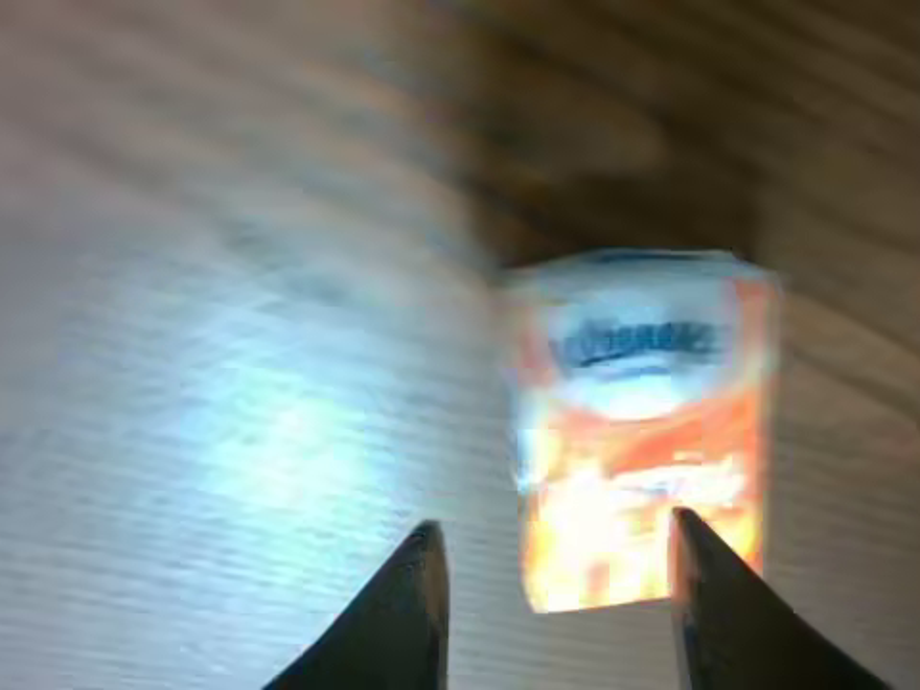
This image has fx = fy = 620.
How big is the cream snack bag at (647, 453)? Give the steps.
True span ~ 7.2 cm
Opposite edges: (639, 252), (654, 597)
Span in pixels = sqrt((654 - 639)**2 + (597 - 252)**2) = 345 px
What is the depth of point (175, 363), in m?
0.133
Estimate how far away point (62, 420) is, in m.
0.134
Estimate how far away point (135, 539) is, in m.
0.146
